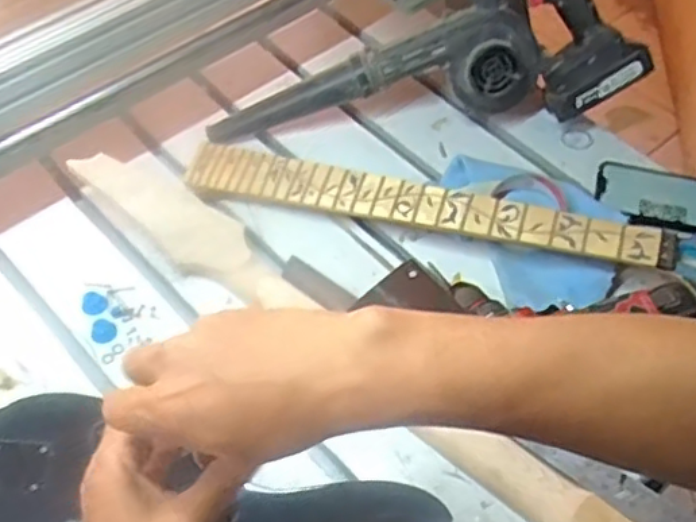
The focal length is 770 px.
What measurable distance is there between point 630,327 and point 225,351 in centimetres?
18.4

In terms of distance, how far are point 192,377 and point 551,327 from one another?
16.7cm

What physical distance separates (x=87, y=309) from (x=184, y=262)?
0.103 m

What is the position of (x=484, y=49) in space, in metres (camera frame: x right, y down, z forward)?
(0.147, -0.224, 0.844)

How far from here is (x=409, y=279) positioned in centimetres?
73.6

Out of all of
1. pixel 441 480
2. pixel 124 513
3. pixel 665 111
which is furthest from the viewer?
pixel 665 111

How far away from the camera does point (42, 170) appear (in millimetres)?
867

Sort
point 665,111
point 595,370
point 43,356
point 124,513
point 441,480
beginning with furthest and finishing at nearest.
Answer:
point 665,111 > point 43,356 > point 441,480 > point 124,513 > point 595,370

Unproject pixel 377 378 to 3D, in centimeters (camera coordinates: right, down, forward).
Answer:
(1.3, 5.2, 33.3)

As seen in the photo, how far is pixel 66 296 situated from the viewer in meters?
0.771

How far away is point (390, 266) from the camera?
0.776 meters

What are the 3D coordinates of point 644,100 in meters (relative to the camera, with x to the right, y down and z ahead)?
(0.790, -0.423, 2.070)

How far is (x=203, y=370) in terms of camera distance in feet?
1.177

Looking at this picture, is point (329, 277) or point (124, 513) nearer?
point (124, 513)

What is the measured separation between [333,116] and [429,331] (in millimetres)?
614

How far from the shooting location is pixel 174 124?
90.2cm

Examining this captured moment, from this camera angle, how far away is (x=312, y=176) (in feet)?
2.654

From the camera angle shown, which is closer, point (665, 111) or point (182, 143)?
point (182, 143)

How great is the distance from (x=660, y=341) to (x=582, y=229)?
43.4 centimetres

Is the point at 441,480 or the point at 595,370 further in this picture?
the point at 441,480

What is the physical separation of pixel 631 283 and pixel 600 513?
10.72 inches

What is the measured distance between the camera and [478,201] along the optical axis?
784mm

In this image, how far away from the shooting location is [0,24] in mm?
959
